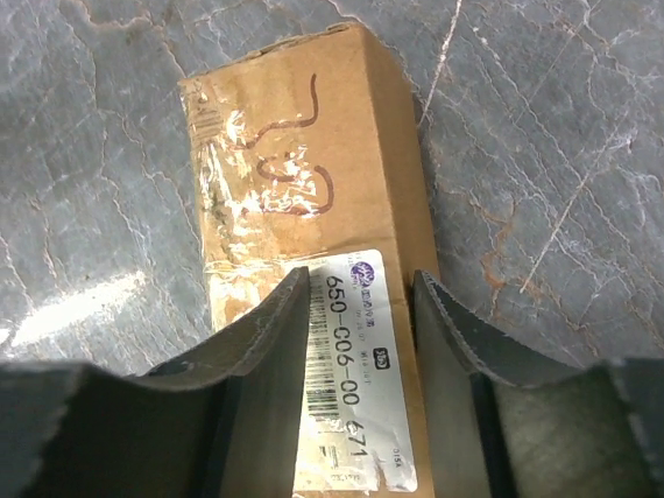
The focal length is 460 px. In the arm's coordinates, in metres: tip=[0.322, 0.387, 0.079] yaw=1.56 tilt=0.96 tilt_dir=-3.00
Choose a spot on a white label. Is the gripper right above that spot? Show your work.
White label: at (354, 434)
Where the gripper would land: (363, 282)
Offset right in the picture ≈ -0.002 m
Offset up in the picture ≈ -0.047 m
Picture right, in the arm's axes = (cos(yaw), sin(yaw)) = (cos(1.56), sin(1.56)) = (0.011, 1.000)
Picture up, in the arm's axes = (-sin(yaw), cos(yaw)) = (-1.000, 0.011)
Move = offset right × picture right + offset up × picture up = -0.002 × (0.011, 1.000) + (-0.047) × (-1.000, 0.011) = (0.047, -0.003) m
Goal = tip + move = (0.322, 0.387) + (0.047, -0.003) = (0.369, 0.384) m
Distance to move = √(0.047² + (-0.003)²) = 0.047 m
Lined up (within 0.02 m)? 0.047 ≥ 0.02, so no
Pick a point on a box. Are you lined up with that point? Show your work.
Box: at (303, 127)
Where the gripper would land: (363, 282)
Offset right in the picture ≈ -0.019 m
Offset up in the picture ≈ 0.051 m
Picture right, in the arm's axes = (cos(yaw), sin(yaw)) = (cos(1.56), sin(1.56)) = (0.011, 1.000)
Picture up, in the arm's axes = (-sin(yaw), cos(yaw)) = (-1.000, 0.011)
Move = offset right × picture right + offset up × picture up = -0.019 × (0.011, 1.000) + 0.051 × (-1.000, 0.011) = (-0.051, -0.018) m
Goal = tip + move = (0.322, 0.387) + (-0.051, -0.018) = (0.271, 0.369) m
Distance to move = √((-0.051)² + (-0.018)²) = 0.054 m
Lined up (within 0.02 m)? 0.054 ≥ 0.02, so no
